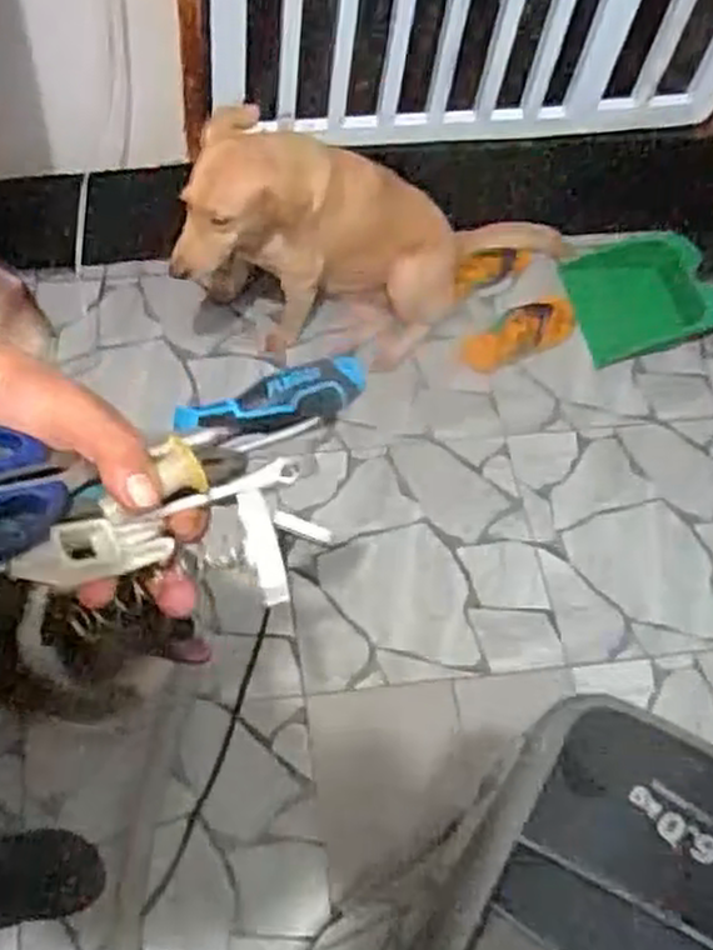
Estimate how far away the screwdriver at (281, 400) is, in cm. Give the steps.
Opposite edges: (173, 420), (365, 382)
Real size across the view ≈ 10.7 cm
Size in the image = √((365 − 173)² + (420 − 382)²) = 196 px
Focal length ≈ 940 px
Distance from the camera = focal length × real size ÷ size in the image = 940 × 10.7 ÷ 196 = 51.3 cm
